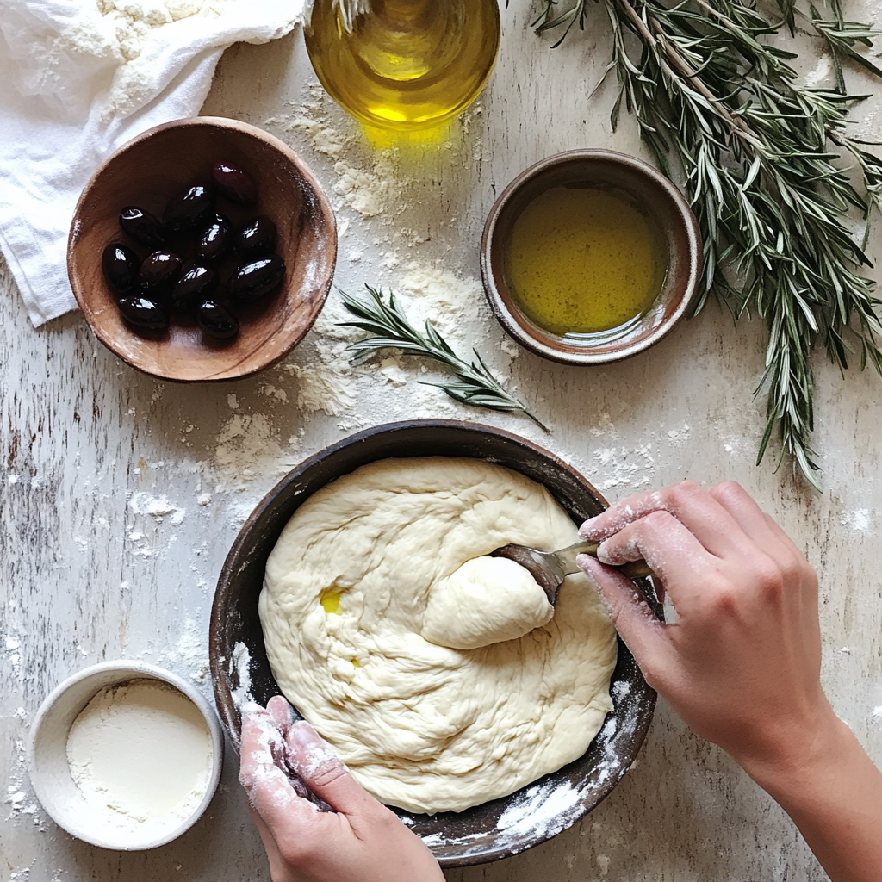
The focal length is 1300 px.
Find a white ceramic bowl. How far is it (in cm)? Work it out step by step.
Pixel: (59, 769)
Edges: (78, 838), (127, 661)
Apparent size = sqrt((127 - 78)^2 + (838 - 661)^2) = 184 px
Physical size: about 9.1 cm
Depth = focal length * physical size / apparent size = 1300 * 9.1 / 184 = 64.3 cm
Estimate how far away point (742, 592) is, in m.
0.573
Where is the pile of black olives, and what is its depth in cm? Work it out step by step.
Pixel: (195, 257)
Edges: (115, 296), (272, 222)
Apparent size = sqrt((272 - 115)^2 + (296 - 222)^2) = 174 px
Physical size: about 8.7 cm
Depth = focal length * physical size / apparent size = 1300 * 8.7 / 174 = 65.0 cm
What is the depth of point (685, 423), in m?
0.692
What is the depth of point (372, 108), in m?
0.656
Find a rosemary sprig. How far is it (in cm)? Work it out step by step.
Pixel: (425, 346)
Edges: (340, 294), (547, 428)
Apparent size = sqrt((547 - 340)^2 + (428 - 294)^2) = 247 px
Physical size: about 12.7 cm
Depth = focal length * physical size / apparent size = 1300 * 12.7 / 247 = 66.8 cm
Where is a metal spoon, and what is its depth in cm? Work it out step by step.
Pixel: (562, 565)
Edges: (489, 555), (652, 571)
Apparent size = sqrt((652 - 489)^2 + (571 - 555)^2) = 164 px
Physical size: about 8.0 cm
Depth = focal length * physical size / apparent size = 1300 * 8.0 / 164 = 63.4 cm
